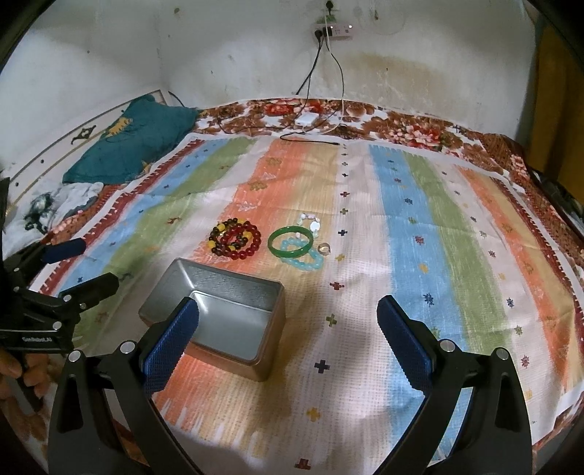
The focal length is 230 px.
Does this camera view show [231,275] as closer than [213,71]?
Yes

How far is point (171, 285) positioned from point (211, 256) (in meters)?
0.107

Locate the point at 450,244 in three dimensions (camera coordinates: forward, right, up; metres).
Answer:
(0.347, 0.301, -0.010)

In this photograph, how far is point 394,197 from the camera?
17.56 inches

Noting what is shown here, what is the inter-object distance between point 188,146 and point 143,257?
0.580m

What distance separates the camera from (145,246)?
1.189ft

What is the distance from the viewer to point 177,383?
192 millimetres

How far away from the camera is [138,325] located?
0.242 m

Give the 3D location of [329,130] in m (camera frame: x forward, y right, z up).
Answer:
(0.770, 0.143, 0.407)

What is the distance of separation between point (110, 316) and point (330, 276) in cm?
34.1

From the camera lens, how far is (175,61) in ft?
2.779

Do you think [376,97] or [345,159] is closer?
[345,159]

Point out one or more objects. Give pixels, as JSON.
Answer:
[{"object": "small clear ring", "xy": [324, 249]}]

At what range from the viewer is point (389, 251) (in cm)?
34.0

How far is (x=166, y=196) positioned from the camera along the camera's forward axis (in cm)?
48.8

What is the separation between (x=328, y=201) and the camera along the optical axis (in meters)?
0.447

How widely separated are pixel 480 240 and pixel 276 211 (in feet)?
1.440

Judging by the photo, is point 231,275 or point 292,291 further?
point 292,291
